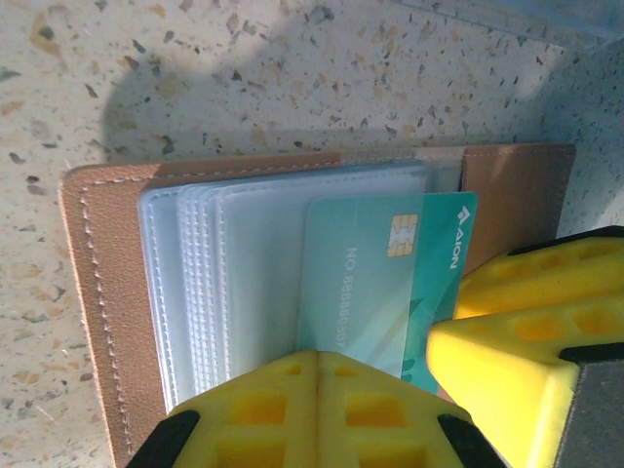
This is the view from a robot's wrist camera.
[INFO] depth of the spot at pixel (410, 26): 9.6 cm
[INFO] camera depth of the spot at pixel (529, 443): 8.3 cm
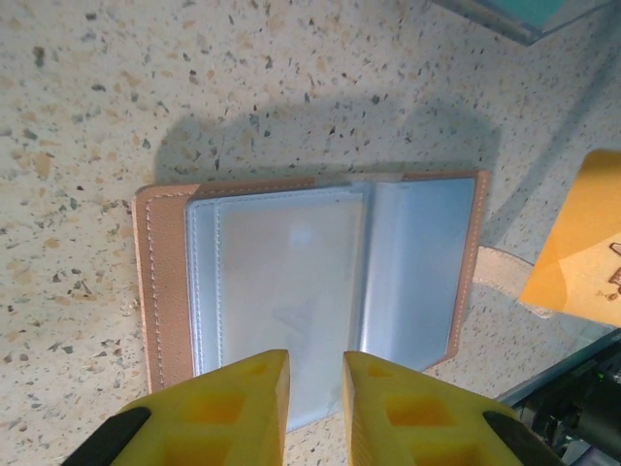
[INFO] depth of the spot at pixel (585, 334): 35.0 cm
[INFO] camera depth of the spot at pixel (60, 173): 9.4 cm
